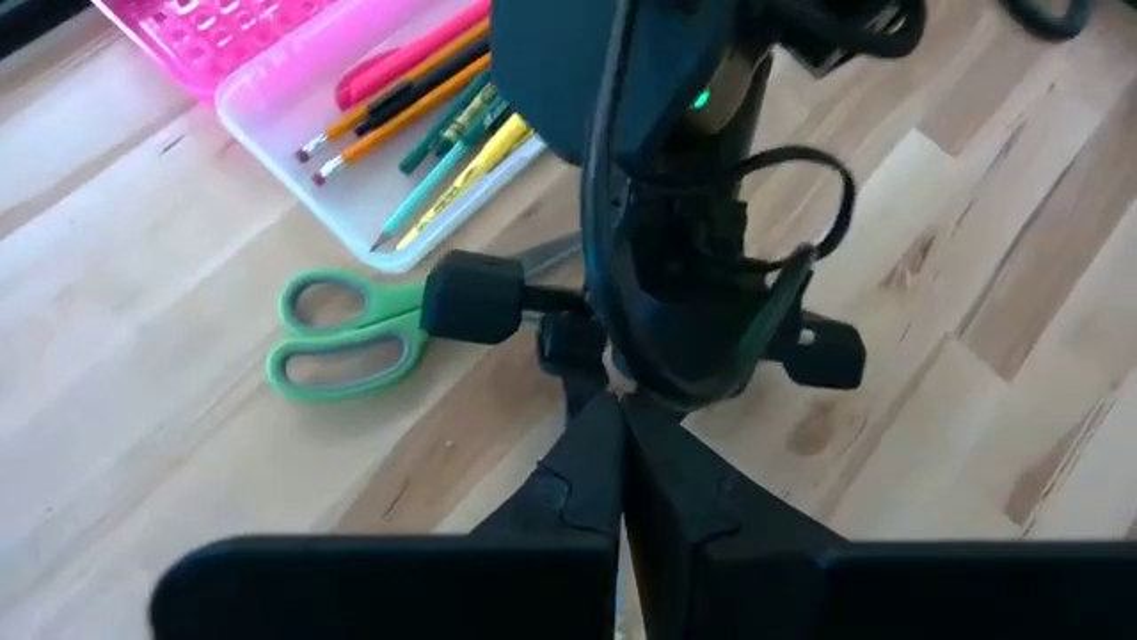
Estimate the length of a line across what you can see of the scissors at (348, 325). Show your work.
Real size ≈ 6.5 cm
Edge pixels: (348, 272), (348, 397)
Apparent size = 397 - 272 = 125 px
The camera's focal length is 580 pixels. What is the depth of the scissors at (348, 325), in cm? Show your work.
Distance from the camera = focal length * real size / apparent size = 580 * 6.5 / 125 = 30.2 cm
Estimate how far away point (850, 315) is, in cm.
32.3
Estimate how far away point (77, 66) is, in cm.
32.4
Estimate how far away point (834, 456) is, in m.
0.299
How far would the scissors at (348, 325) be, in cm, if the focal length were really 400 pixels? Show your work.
Distance from the camera = focal length * real size / apparent size = 400 * 6.5 / 125 = 20.8 cm
